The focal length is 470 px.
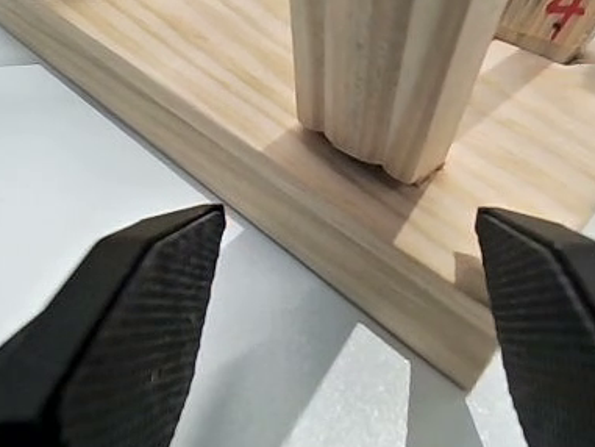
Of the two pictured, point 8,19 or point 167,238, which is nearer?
point 167,238

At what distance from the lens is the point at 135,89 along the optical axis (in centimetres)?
15.6

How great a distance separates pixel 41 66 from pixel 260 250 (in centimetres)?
12.9

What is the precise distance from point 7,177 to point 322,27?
10.7 cm

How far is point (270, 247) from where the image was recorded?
0.14 metres

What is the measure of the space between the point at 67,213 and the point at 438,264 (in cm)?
10.4

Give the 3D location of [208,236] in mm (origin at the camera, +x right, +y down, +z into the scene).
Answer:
(-17, 2, 92)

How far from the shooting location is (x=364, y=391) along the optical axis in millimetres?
106

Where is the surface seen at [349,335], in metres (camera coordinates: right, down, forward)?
(0.013, 0.027, 0.116)

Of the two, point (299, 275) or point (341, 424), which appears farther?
point (299, 275)

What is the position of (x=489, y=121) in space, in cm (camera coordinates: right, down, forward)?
(5.9, -3.2, 13.9)

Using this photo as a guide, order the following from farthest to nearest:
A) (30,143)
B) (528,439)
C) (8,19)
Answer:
(8,19), (30,143), (528,439)

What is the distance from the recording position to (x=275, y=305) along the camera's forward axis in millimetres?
121

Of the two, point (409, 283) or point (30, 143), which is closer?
point (409, 283)

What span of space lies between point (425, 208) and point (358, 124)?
1.05 inches

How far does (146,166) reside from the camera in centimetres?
15.6

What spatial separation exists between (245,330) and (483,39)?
8.4 cm

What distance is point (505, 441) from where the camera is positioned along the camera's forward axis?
0.322ft

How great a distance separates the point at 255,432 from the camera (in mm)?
100

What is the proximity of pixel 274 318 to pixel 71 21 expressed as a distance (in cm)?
12.4

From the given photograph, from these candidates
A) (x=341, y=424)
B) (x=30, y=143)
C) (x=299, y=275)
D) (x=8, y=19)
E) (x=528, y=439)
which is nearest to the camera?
(x=528, y=439)

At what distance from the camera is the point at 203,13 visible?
6.98 inches

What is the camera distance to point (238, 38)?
169 mm
